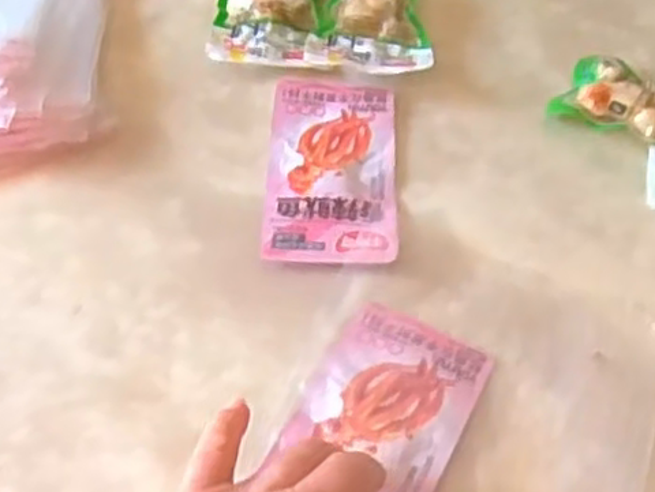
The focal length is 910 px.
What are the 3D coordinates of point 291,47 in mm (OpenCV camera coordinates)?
(-23, -129, 586)

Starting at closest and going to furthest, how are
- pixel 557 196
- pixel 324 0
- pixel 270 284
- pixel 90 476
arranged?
pixel 90 476 → pixel 270 284 → pixel 557 196 → pixel 324 0

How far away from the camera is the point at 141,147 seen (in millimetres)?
531

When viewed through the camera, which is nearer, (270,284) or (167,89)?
(270,284)

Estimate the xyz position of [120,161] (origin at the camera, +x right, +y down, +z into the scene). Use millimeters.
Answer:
(-119, -49, 523)

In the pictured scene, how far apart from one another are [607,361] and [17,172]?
0.337m

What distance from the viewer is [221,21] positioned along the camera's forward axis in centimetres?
59.2

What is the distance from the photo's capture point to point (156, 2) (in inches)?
24.48

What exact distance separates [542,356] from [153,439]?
0.195m

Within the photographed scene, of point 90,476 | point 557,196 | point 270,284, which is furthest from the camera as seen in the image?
point 557,196

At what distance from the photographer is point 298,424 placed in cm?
41.9

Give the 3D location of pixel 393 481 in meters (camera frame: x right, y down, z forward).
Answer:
(0.029, 0.105, 0.403)

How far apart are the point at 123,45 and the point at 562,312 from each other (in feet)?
1.067

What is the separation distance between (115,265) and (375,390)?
15.5 centimetres

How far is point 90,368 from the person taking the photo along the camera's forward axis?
44.4 cm

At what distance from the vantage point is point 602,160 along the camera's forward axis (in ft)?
1.777

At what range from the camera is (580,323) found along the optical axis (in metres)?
0.470

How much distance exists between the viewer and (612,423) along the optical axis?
0.430 metres

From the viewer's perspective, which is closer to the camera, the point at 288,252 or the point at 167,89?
the point at 288,252

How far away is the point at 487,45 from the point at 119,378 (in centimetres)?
32.9

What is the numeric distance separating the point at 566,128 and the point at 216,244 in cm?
22.9

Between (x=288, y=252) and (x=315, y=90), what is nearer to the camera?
(x=288, y=252)

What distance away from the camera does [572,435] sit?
42.7 cm
